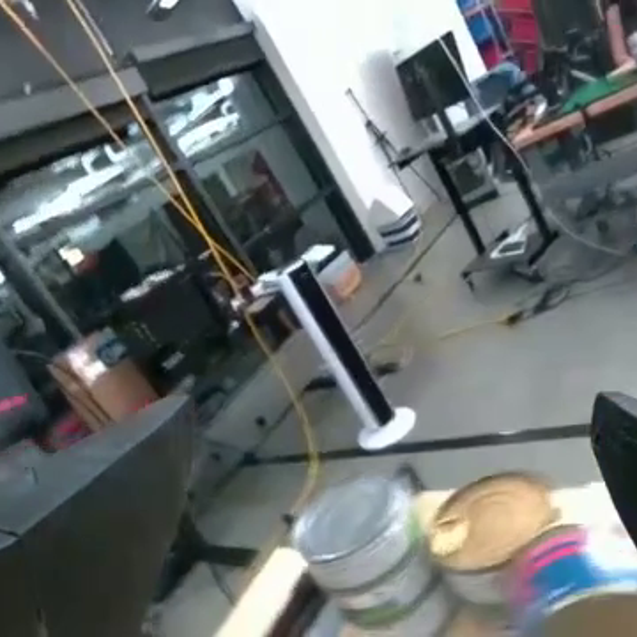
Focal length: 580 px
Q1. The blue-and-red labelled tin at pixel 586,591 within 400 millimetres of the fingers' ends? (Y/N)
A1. Y

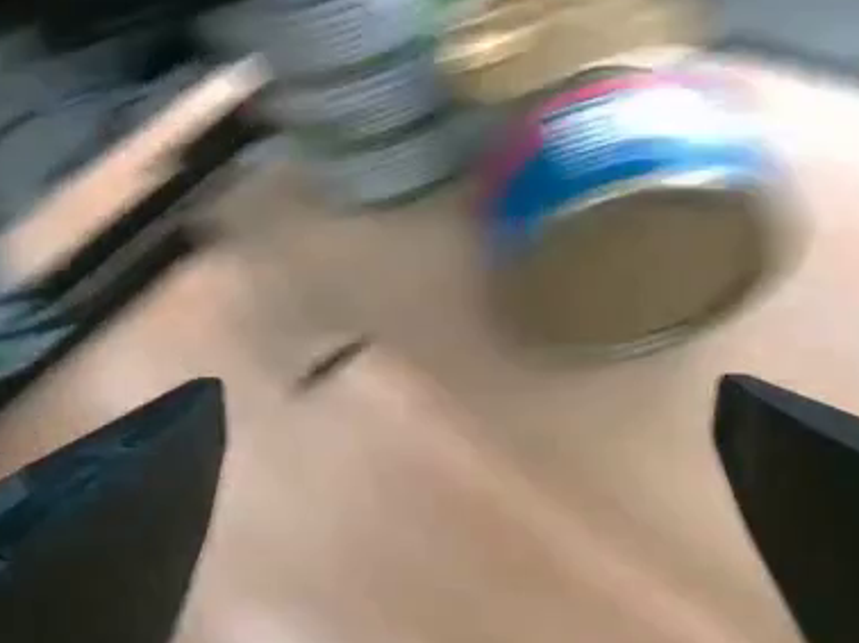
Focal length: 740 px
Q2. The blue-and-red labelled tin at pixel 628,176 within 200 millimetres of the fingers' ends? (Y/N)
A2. Y

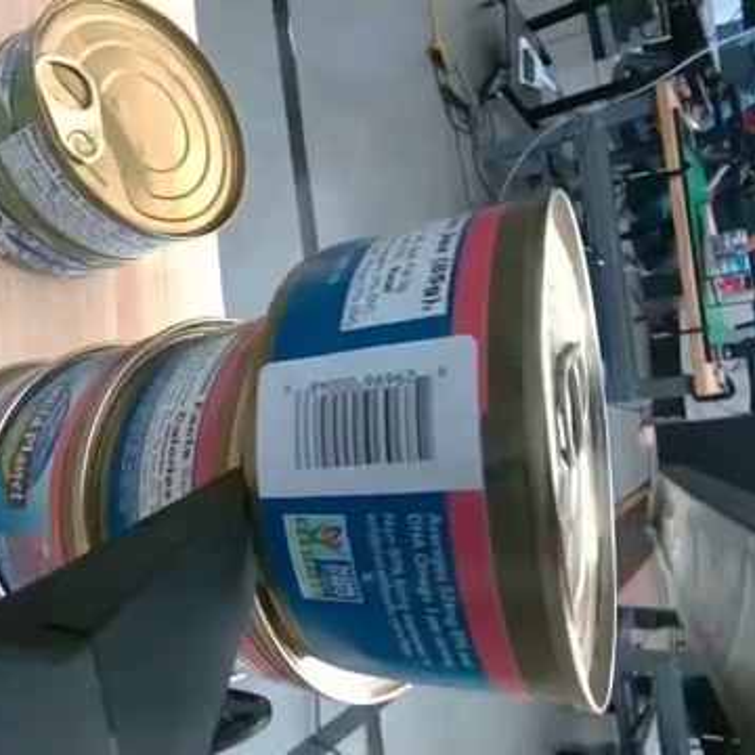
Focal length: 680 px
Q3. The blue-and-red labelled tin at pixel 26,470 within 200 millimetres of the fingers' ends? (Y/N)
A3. Y

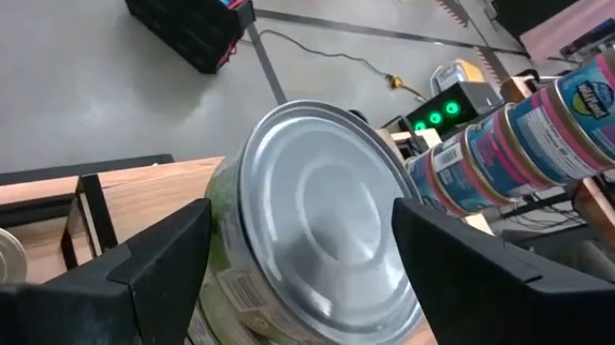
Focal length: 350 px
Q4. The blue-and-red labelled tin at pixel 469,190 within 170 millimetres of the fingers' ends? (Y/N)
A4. N

